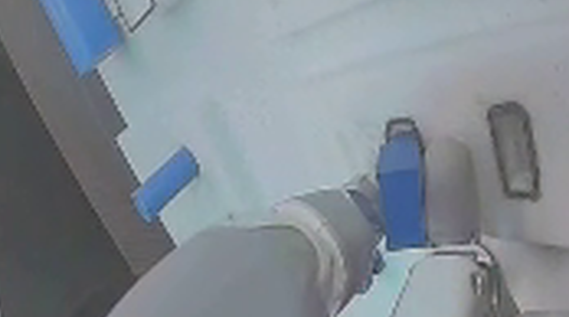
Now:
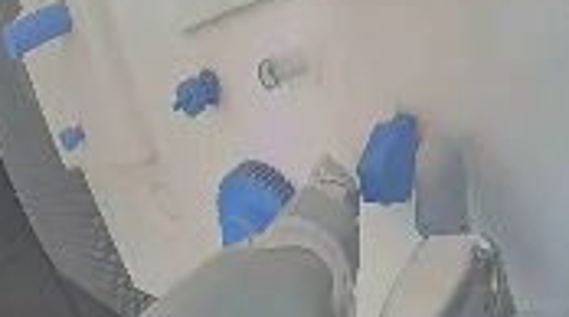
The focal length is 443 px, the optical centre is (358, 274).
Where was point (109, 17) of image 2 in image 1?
[245, 166]
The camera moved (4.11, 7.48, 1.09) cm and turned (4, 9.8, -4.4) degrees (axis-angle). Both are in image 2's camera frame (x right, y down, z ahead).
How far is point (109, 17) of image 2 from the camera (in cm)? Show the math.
In image 1: (245, 166)
Lens distortion: too large to triangulate
Depth by eye ≈ 20.1 cm
